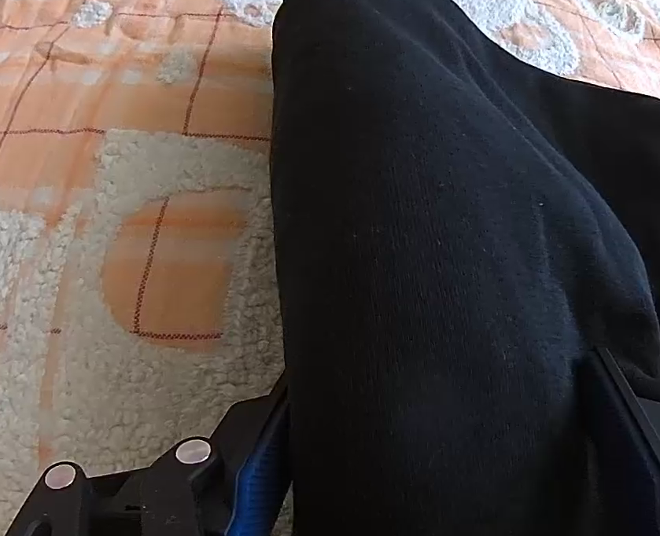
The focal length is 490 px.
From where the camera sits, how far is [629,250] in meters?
0.12

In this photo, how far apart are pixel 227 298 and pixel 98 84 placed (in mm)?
110

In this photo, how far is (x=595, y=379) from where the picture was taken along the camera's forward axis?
94 mm

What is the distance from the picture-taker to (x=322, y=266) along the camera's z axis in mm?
103

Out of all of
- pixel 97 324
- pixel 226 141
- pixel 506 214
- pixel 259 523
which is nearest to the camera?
pixel 259 523

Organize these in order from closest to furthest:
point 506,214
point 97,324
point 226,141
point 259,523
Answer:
point 259,523 → point 506,214 → point 97,324 → point 226,141

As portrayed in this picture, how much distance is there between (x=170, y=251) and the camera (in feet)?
0.51

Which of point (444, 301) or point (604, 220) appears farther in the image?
point (604, 220)

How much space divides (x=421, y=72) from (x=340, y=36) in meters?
0.03

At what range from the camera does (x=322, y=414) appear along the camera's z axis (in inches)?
3.55

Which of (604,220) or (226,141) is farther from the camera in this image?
(226,141)

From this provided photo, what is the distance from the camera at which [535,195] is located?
11.3cm

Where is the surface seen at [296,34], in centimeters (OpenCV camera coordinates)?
(-1.3, -7.2, 13.9)

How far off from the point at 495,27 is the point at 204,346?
0.23 m

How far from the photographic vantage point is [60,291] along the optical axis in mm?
142

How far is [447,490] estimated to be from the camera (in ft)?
0.27

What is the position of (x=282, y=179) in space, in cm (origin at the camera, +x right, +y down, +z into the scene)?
(-1.2, -2.2, 12.1)

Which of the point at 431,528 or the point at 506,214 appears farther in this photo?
the point at 506,214

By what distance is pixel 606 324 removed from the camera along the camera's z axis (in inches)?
4.27

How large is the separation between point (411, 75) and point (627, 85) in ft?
0.73

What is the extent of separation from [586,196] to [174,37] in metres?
0.18

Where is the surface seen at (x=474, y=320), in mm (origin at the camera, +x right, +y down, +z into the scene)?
(29, 11, 95)
